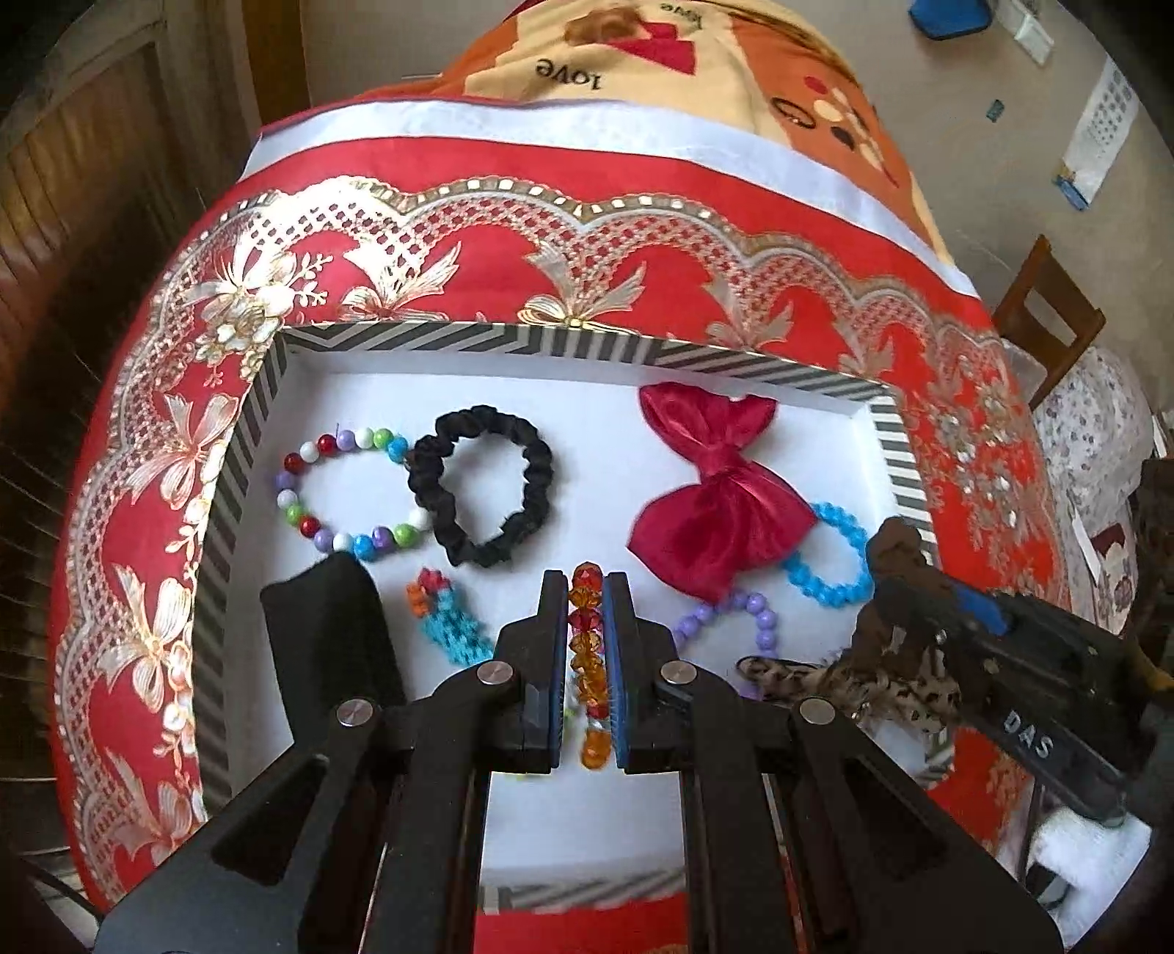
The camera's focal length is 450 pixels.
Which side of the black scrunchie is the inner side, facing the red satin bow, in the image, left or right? right
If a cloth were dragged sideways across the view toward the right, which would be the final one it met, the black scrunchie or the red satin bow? the red satin bow
